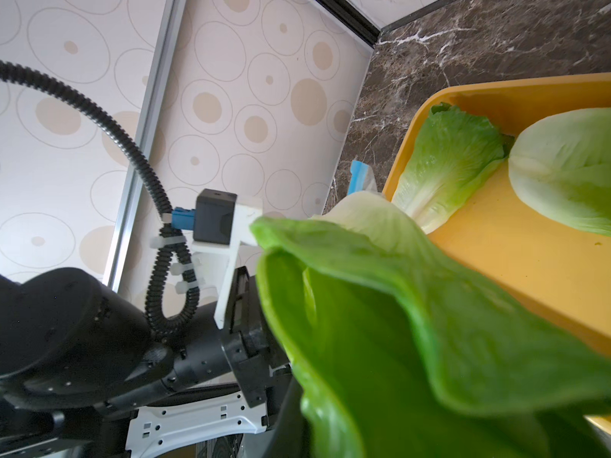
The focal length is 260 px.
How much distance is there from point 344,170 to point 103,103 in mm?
503

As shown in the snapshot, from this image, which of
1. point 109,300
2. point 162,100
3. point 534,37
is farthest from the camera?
point 162,100

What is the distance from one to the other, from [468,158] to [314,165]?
1.553 feet

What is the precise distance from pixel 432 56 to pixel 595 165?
0.382 m

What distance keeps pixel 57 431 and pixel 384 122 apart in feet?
1.984

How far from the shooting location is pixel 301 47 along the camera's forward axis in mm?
628

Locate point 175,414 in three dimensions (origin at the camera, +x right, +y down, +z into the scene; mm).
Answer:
(-201, 269, 416)

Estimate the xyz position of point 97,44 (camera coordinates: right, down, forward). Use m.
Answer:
(-0.371, -0.309, 0.485)

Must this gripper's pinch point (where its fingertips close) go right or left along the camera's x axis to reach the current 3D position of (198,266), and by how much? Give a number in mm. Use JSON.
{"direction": "left", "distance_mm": 87}

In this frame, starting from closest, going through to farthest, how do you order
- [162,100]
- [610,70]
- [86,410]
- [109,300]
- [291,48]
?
[109,300], [86,410], [610,70], [162,100], [291,48]

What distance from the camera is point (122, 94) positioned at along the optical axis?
516 mm

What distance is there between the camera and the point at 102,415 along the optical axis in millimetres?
207

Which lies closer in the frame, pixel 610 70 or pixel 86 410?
pixel 86 410

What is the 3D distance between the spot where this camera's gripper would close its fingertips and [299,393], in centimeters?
2.3

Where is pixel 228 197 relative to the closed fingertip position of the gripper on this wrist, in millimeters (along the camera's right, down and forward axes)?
(-61, -71, 88)

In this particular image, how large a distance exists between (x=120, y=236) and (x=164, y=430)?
0.355m

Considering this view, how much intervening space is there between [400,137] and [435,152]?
8.01 inches

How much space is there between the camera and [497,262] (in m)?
0.306

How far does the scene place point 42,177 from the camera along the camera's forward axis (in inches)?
19.81

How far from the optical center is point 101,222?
55.8 centimetres

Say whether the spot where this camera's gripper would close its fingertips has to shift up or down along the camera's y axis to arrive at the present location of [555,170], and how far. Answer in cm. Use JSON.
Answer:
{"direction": "up", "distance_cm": 9.9}

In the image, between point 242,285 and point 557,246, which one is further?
point 557,246

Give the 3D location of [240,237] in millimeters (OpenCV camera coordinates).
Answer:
(-46, 6, 187)

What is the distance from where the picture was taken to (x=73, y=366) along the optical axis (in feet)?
0.486

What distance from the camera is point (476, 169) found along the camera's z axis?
0.975 ft

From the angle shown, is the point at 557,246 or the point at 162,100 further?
the point at 162,100

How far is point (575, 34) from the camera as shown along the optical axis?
281 mm
